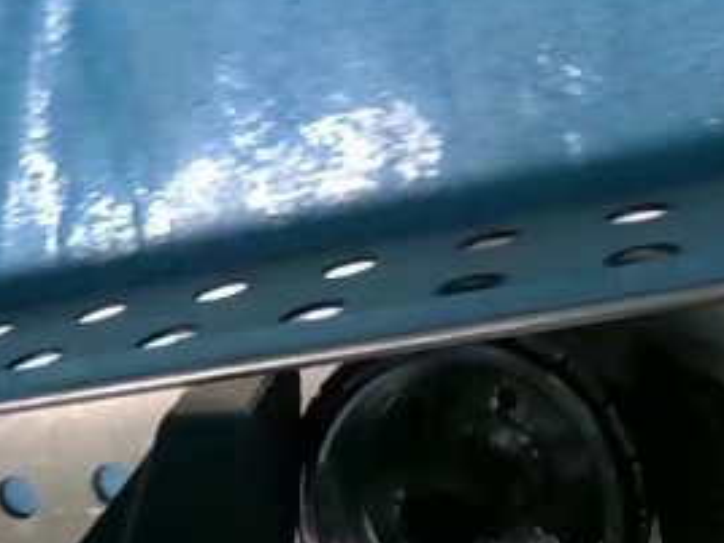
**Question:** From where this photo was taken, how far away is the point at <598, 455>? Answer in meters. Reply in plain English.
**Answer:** The distance from the camera to the point at <598, 455> is 0.099 m.

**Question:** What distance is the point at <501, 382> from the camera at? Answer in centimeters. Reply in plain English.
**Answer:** Along the camera's viewing axis, the point at <501, 382> is 10.1 cm out.

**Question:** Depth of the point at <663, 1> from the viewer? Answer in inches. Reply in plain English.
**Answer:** The distance from the camera to the point at <663, 1> is 4.7 in.

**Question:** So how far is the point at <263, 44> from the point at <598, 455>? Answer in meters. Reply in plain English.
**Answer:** Going straight from the point at <263, 44> to the point at <598, 455> covers 0.066 m.

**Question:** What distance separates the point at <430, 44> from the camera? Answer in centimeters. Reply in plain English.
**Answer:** The camera is separated from the point at <430, 44> by 12.6 cm.

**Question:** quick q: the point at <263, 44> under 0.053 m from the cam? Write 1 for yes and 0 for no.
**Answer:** 0

